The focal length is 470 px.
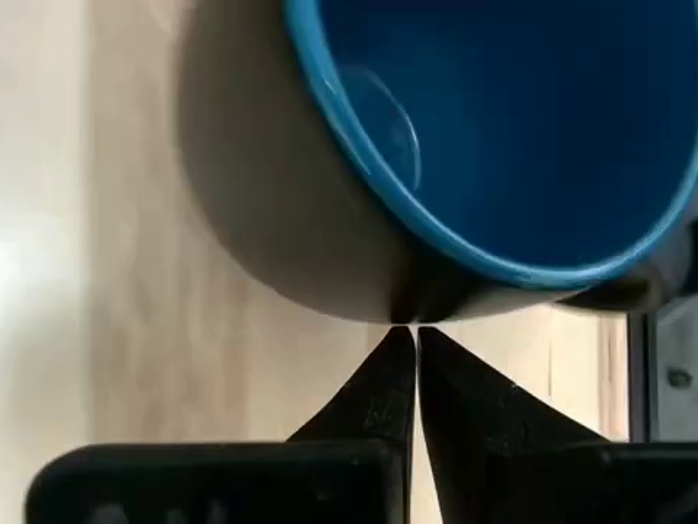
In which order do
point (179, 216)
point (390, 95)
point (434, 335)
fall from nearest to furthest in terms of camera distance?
point (434, 335) < point (390, 95) < point (179, 216)

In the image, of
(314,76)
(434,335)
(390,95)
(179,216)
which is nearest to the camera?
(314,76)

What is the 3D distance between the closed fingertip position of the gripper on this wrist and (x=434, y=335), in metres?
0.012

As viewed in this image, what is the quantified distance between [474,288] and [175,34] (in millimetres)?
161

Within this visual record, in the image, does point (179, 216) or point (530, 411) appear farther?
point (179, 216)

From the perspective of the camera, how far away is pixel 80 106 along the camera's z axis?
0.168 m

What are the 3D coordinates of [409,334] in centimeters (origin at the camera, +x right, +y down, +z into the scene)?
(1.3, 1.5, 10.0)

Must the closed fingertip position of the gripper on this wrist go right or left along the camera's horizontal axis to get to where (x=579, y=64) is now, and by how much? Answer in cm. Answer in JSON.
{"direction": "right", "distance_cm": 4.4}

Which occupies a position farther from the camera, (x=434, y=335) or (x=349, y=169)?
(x=434, y=335)

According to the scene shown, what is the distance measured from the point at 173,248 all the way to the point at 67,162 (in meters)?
0.045

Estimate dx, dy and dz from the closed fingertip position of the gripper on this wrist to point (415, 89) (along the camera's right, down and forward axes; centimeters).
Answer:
(0.5, -7.3, 3.7)

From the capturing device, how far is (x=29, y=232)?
16.0 centimetres

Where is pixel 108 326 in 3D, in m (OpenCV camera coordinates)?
(-0.085, 0.023, 0.170)

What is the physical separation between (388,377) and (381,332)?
0.143 m

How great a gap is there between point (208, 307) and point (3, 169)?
0.265 feet

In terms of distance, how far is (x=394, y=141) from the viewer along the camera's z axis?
0.147 meters

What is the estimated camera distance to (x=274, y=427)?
196mm

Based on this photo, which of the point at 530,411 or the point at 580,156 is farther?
the point at 580,156

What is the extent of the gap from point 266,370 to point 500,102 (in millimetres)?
135

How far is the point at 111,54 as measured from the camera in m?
0.173

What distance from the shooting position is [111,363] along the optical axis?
17.0 centimetres

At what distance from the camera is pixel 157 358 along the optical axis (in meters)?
0.178

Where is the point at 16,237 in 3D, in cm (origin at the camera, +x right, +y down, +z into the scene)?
(-10.9, -0.8, 15.9)

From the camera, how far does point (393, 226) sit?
2.73 inches

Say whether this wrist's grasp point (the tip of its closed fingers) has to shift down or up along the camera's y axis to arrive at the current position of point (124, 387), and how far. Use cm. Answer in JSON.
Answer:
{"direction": "down", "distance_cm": 2.5}

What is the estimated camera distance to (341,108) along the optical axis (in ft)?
0.209

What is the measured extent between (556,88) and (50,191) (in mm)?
161
